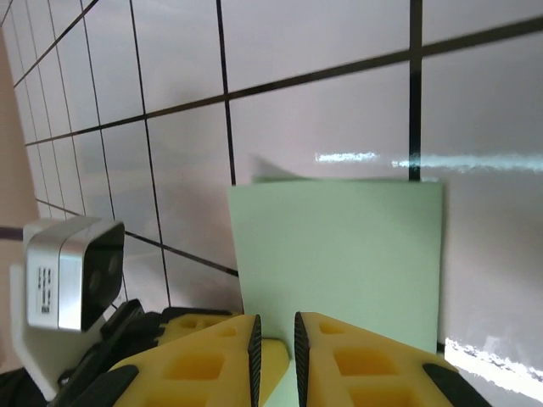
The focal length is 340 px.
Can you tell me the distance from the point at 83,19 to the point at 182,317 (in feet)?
0.935

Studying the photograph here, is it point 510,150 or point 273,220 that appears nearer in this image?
point 510,150

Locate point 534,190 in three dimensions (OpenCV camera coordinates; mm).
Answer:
(72, -5, 91)

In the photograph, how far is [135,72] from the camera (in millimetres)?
246

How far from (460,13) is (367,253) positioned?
8.4 centimetres

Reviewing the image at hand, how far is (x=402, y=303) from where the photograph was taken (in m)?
0.125

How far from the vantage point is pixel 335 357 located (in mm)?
67

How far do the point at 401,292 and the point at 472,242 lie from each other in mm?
32

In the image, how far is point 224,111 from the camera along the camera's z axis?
0.589 feet

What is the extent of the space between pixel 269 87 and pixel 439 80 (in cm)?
7.5

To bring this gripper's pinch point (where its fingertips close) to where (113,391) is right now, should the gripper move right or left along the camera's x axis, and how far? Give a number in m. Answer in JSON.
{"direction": "left", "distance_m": 0.029}

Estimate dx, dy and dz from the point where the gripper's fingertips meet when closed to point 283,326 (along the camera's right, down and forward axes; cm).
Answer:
(0.5, 2.8, 8.2)

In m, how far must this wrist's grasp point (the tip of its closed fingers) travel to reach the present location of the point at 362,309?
0.059

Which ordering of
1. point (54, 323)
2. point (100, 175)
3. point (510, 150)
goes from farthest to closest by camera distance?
point (100, 175), point (54, 323), point (510, 150)

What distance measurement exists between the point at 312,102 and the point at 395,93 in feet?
0.117

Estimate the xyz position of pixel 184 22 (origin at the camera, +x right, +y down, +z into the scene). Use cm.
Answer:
(-5.0, -10.6, 19.1)

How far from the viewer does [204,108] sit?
0.193 meters

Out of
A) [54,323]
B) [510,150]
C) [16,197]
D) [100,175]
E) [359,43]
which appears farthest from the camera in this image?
[16,197]

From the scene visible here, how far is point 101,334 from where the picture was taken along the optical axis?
18.6 cm

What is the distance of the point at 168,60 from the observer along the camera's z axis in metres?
0.211

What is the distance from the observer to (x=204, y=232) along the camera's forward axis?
0.217 meters

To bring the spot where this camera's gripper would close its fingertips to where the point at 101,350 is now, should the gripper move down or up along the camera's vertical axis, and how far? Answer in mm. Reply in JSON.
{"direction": "down", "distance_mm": 37}

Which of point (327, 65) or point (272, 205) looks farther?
point (272, 205)

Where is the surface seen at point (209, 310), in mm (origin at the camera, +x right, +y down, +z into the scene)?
(-36, 61, 195)

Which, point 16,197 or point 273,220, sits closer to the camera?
point 273,220

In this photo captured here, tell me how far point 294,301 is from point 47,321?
0.356 feet

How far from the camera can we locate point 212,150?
0.194 meters
